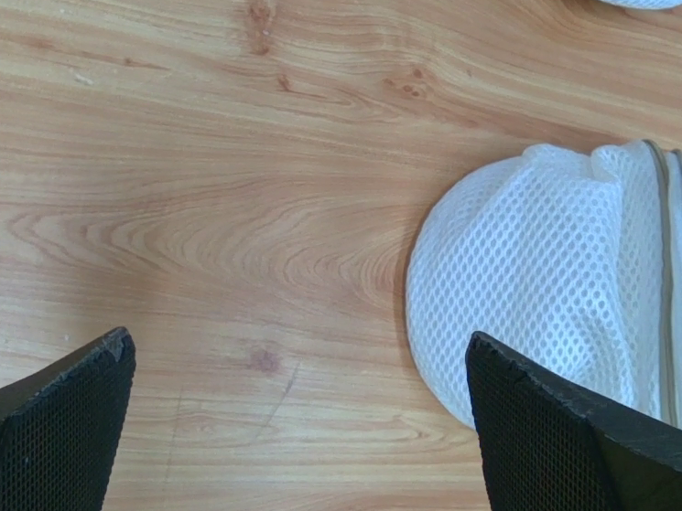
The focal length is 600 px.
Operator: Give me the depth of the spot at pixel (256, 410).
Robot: 29.5 centimetres.
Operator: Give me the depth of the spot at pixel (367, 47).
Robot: 32.0 centimetres.
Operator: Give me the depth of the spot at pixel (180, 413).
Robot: 28.0 centimetres.
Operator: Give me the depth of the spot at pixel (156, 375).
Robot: 27.6 centimetres.
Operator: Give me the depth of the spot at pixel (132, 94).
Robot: 27.2 centimetres.
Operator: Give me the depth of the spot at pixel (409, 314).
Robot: 31.5 centimetres.
